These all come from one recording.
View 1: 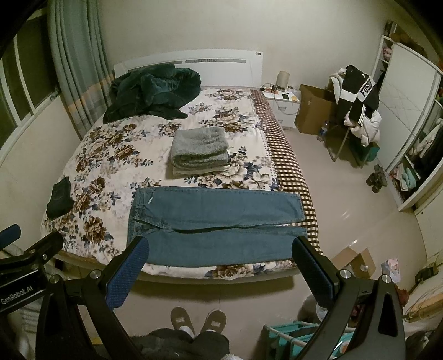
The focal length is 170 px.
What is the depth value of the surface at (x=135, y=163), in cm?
92.1 centimetres
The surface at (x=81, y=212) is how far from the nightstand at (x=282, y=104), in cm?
196.5 centimetres
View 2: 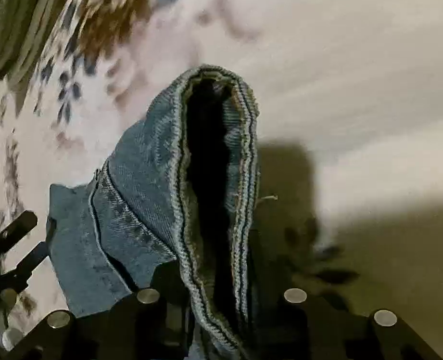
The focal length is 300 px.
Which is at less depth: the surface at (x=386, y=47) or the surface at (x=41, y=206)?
The surface at (x=386, y=47)
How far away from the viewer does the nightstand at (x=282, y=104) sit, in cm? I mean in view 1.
159.6 centimetres
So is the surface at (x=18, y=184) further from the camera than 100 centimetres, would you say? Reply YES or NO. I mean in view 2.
NO
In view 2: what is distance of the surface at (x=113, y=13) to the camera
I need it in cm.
24.5 centimetres
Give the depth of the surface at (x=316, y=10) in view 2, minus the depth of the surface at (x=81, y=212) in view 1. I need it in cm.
-58.0 centimetres
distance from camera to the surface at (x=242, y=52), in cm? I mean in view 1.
137.9 centimetres
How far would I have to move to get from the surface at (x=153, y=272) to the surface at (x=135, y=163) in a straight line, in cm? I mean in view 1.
62.3 centimetres
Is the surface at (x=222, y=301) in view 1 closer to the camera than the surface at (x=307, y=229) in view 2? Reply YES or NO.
NO
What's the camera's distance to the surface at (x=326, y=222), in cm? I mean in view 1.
119.1 centimetres
